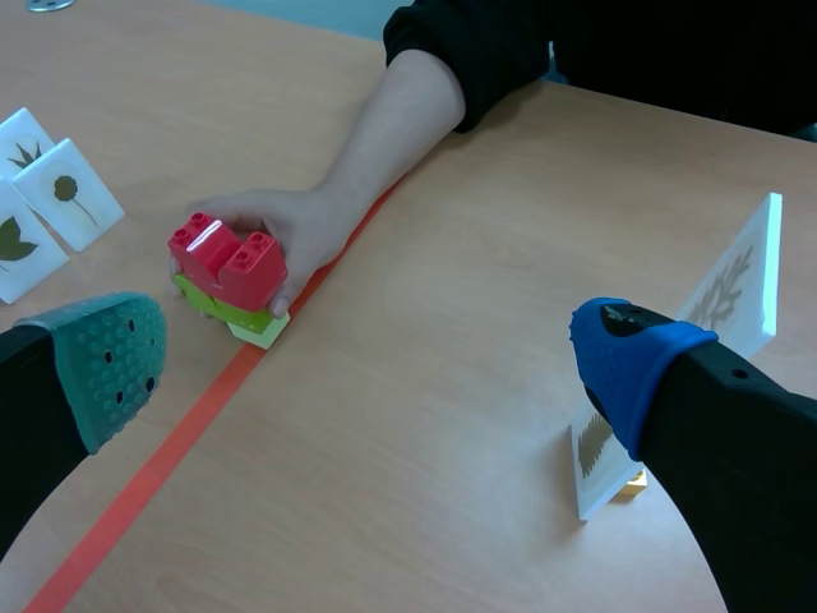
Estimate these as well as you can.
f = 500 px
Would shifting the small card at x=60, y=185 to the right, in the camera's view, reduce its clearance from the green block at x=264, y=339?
yes
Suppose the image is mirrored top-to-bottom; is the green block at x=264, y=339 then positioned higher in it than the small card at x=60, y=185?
yes
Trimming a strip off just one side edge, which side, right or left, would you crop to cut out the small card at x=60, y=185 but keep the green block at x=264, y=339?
left
